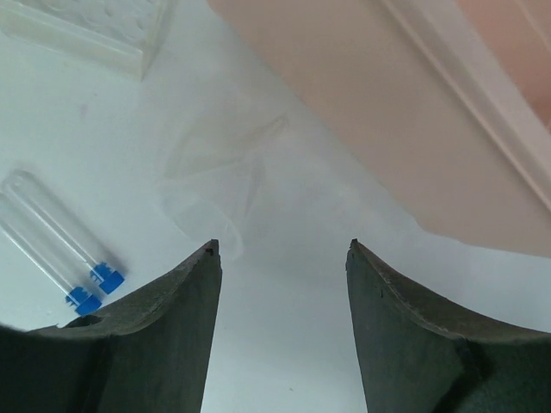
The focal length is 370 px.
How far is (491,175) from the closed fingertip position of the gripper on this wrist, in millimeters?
102

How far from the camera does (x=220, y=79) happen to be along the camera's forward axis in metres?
0.253

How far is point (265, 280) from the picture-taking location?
257 millimetres

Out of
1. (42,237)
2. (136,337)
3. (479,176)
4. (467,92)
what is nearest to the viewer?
(136,337)

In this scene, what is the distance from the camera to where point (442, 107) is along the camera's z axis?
158mm

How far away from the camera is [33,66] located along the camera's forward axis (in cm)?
21.6

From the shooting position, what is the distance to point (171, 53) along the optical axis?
0.797 ft

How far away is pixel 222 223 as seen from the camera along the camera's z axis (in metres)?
0.249

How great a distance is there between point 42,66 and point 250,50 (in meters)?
0.128

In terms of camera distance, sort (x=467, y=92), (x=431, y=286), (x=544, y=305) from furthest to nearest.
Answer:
1. (x=544, y=305)
2. (x=431, y=286)
3. (x=467, y=92)

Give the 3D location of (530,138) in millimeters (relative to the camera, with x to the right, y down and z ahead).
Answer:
(98, -26, 138)

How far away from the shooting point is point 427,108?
0.544ft

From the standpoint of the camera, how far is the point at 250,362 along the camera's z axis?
9.87 inches

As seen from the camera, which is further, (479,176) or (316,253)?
(316,253)

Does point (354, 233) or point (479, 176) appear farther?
point (354, 233)

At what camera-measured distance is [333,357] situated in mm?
273

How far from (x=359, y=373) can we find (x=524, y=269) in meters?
0.199

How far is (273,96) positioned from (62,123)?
0.442 feet

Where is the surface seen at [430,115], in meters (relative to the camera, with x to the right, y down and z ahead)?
(0.072, -0.042, 0.169)

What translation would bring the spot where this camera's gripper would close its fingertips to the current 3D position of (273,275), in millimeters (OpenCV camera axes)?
(-5, 31, 110)

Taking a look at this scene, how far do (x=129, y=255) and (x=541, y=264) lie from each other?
0.376 m

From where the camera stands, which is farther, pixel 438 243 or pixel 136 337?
pixel 438 243

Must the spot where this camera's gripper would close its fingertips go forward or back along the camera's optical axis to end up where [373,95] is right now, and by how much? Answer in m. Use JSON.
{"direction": "forward", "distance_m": 0.042}

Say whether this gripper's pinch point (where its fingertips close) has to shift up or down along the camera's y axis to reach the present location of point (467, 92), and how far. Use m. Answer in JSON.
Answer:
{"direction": "up", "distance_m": 0.059}

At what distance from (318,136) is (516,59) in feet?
0.631

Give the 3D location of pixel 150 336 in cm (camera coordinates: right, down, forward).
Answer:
(-2.4, 2.5, 7.1)

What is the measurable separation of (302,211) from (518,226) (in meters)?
0.135
